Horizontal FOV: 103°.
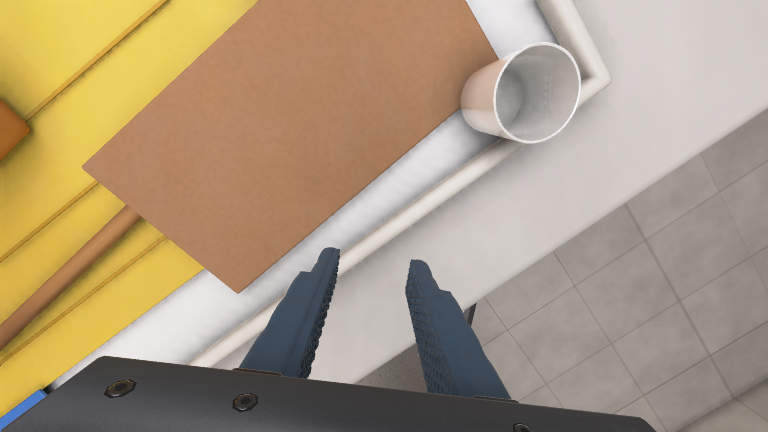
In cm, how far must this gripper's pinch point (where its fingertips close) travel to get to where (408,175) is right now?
14.8

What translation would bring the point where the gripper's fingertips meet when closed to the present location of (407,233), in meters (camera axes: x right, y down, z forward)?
(0.034, -0.016, 0.145)

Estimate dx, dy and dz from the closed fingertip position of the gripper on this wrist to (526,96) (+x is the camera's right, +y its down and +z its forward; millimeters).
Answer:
(144, -151, 92)

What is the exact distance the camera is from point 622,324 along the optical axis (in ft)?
3.95

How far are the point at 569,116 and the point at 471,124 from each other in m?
0.09

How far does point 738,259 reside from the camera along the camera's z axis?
116.6 cm

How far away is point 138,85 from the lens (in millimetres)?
292

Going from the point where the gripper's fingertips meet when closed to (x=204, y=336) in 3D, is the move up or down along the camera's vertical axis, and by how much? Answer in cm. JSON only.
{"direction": "down", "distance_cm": 10.1}

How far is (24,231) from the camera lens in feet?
1.03

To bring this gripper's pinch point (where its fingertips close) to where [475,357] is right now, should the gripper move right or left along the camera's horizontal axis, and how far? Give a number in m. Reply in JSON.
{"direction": "right", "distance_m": 0.039}

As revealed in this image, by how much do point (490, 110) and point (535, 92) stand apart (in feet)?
0.26

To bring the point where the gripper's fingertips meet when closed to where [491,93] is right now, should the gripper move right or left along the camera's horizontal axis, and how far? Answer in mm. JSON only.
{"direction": "right", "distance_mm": 89}

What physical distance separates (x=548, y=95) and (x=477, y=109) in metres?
0.07

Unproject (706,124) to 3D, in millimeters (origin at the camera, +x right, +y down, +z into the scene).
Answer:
(353, -100, 338)

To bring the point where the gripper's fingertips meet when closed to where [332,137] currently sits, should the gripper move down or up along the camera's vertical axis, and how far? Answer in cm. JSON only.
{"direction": "up", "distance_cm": 11.2}

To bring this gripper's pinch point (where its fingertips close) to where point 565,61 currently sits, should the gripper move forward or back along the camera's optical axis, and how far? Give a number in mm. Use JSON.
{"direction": "forward", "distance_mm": 32}

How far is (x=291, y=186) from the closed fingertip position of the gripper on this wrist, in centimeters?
14.6

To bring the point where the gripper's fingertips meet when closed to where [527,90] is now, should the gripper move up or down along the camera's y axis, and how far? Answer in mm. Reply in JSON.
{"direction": "up", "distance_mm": 156}

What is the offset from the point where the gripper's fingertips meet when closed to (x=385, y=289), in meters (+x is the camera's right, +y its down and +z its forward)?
(0.009, 0.050, 0.158)

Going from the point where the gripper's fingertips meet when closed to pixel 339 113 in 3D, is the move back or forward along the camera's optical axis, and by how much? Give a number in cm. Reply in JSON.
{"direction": "forward", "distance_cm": 8.6}
